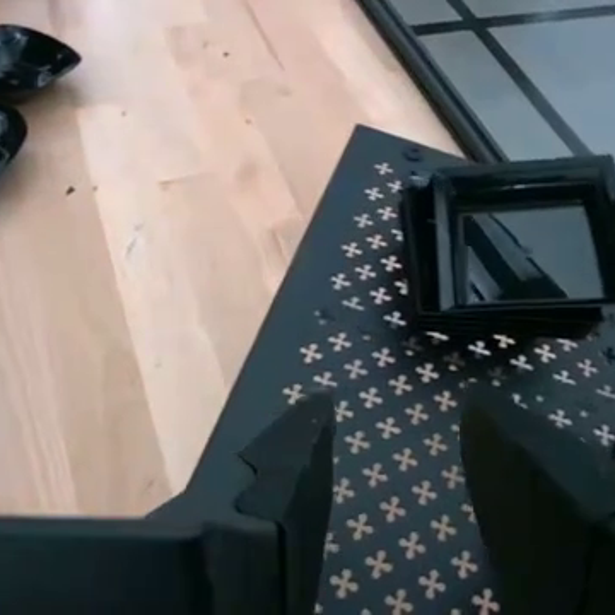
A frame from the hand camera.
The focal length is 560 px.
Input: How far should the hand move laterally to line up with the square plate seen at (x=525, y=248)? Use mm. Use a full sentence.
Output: Seen from the wrist camera, the square plate seen at (x=525, y=248) is offset from the fingertips by 52 mm to the right.
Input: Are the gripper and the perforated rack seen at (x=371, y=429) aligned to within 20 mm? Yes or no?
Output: no
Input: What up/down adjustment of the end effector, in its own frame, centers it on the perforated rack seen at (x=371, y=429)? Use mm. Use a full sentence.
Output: In the gripper frame, the vertical correction needed to align with the perforated rack seen at (x=371, y=429) is 41 mm down.
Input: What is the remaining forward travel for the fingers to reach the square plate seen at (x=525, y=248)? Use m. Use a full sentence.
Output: The axial distance from the jaws to the square plate seen at (x=525, y=248) is 0.088 m.
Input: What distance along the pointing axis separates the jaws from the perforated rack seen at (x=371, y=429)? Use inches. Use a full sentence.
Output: The fingertips would draw even with the perforated rack seen at (x=371, y=429) after a forward move of 2.2 in.
